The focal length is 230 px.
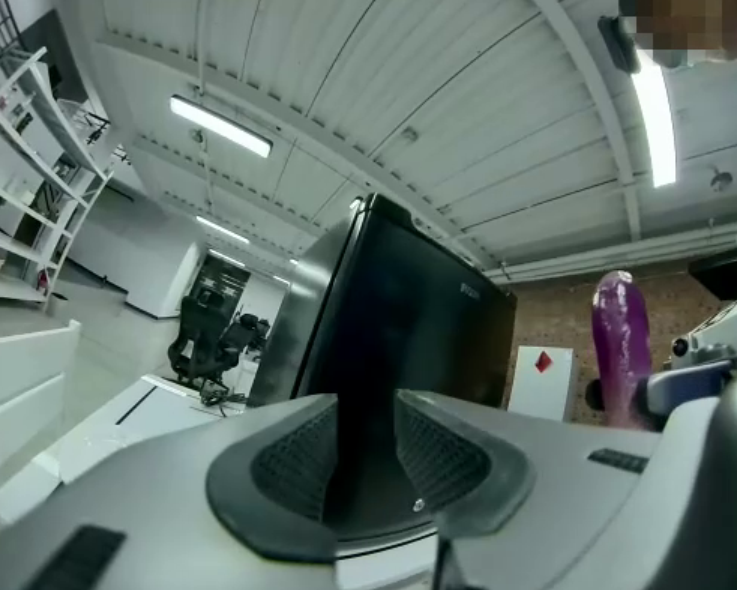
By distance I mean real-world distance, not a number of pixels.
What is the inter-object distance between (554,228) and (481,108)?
176.4cm

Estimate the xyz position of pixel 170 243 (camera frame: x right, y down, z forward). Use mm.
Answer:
(-4505, -1116, 4130)

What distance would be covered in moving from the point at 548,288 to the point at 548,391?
1.469m

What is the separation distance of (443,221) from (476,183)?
0.701m

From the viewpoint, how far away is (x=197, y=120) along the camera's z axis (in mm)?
1549

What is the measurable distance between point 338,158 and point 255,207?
7.155 feet

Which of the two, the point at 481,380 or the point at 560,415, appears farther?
the point at 560,415

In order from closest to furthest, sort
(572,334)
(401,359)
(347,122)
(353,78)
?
(401,359)
(353,78)
(347,122)
(572,334)

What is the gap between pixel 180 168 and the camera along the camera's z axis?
2721mm

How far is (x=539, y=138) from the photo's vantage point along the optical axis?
1376 mm

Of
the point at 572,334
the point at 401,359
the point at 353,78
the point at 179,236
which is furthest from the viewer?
the point at 179,236

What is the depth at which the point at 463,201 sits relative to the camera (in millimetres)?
2415

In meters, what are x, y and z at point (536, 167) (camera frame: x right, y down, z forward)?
(1.548, -1.151, 1.638)

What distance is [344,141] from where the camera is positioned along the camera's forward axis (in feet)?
6.666

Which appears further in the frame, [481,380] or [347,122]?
[347,122]

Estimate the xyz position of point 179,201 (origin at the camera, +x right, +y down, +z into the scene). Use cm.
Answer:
(-406.7, -196.2, 382.3)

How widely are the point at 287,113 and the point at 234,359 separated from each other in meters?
2.740

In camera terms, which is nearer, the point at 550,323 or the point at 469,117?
the point at 469,117

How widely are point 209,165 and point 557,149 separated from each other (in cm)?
443.5

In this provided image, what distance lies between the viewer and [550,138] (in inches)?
52.32

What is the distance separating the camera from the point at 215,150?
2.491 meters

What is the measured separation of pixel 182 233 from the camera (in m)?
4.287

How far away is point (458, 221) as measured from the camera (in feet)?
9.087
